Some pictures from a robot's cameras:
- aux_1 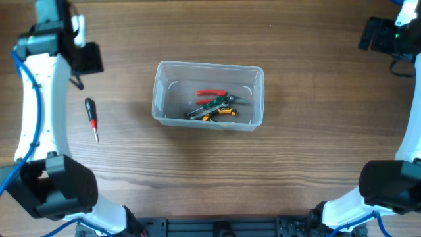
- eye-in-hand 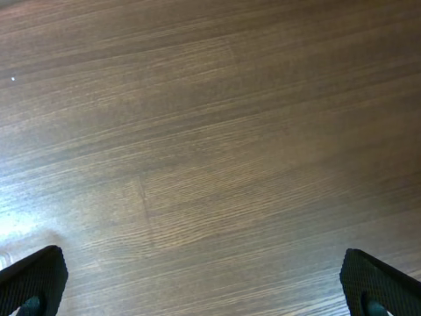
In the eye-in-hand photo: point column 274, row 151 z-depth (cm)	38.1
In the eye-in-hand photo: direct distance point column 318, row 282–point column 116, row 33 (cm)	42.9
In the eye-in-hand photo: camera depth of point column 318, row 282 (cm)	36.5
